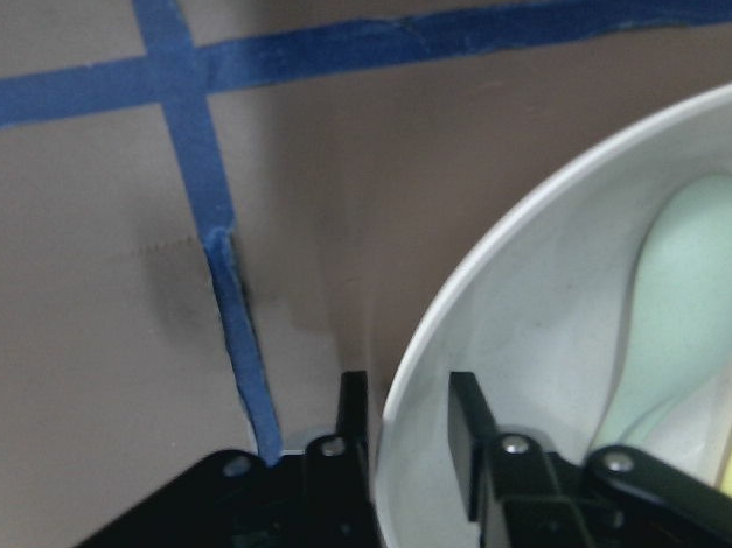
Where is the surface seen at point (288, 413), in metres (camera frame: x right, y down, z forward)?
(-0.023, 0.042, 0.165)

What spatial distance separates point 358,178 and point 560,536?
0.293 ft

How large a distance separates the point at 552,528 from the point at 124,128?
11.6cm

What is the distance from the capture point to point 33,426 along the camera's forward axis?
154mm

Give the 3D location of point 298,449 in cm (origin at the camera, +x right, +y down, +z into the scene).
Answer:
(-2.1, 5.5, 17.2)

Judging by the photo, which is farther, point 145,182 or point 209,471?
point 145,182

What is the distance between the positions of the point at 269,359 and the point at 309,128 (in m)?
0.066

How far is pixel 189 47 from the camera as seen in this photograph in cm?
11.7

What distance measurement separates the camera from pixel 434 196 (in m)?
0.141

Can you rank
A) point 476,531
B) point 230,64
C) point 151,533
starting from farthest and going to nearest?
point 476,531, point 230,64, point 151,533

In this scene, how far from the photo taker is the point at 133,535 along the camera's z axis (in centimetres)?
8.7

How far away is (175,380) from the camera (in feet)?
0.506

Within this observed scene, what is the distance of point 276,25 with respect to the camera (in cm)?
11.8

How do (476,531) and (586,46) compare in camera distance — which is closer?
(586,46)

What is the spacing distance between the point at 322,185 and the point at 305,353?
5.0 cm

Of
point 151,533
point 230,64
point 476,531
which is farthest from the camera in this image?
point 476,531

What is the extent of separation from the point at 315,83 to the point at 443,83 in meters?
0.030

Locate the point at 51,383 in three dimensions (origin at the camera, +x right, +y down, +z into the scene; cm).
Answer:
(-8.5, 3.0, 14.9)

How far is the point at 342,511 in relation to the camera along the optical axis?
0.084 m

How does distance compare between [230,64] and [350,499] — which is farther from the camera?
[230,64]

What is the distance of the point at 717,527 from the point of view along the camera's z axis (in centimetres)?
8.6

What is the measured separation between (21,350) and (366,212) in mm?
97

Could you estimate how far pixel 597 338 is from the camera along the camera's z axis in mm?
154
